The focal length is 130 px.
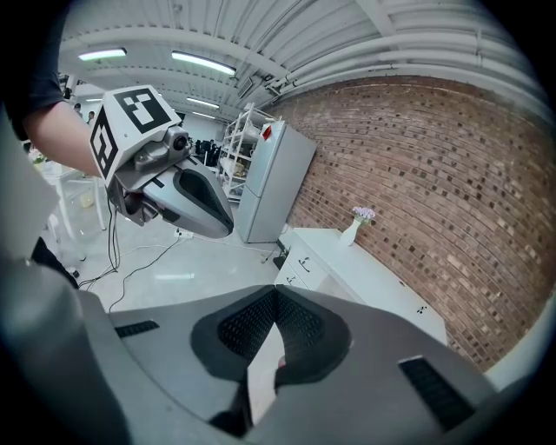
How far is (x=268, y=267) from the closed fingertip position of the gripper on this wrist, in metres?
1.50

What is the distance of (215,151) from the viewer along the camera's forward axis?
4465mm

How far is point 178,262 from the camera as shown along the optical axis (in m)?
1.07

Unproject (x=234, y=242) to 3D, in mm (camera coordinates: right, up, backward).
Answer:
(-554, -292, -1681)

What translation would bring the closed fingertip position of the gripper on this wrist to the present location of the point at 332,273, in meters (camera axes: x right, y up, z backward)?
(0.317, -0.242, -0.571)

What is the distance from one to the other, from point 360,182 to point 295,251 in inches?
35.34

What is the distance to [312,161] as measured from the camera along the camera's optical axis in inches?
63.96

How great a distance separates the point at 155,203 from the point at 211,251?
1470 millimetres

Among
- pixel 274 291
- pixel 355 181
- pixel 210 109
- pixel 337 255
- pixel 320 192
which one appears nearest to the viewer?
pixel 274 291

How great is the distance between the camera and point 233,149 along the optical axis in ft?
11.04

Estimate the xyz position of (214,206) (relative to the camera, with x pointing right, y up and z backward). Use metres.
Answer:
(-0.079, 0.018, -0.155)

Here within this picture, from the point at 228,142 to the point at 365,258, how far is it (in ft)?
16.90

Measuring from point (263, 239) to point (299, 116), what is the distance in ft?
6.92

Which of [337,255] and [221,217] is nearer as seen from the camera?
[221,217]

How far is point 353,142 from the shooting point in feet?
3.77

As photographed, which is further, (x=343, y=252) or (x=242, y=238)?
(x=242, y=238)

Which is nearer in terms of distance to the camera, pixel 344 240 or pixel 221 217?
pixel 221 217

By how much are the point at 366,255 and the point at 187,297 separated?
1.46 metres

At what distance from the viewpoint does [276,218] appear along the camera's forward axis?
1782 millimetres

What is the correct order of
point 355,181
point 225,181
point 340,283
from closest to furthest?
point 340,283
point 355,181
point 225,181

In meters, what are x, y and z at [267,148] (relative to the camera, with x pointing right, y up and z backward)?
(-0.109, 0.810, -1.356)

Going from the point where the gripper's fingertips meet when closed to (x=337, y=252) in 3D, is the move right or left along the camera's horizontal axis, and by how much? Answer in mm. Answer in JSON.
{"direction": "right", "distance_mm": 405}

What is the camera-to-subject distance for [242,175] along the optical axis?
2650 mm

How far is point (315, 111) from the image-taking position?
62.17 inches

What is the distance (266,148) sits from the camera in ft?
4.51

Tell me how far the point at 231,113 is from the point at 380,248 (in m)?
7.44

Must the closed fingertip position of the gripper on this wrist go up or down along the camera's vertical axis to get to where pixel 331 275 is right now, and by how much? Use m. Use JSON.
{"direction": "down", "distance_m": 0.264}
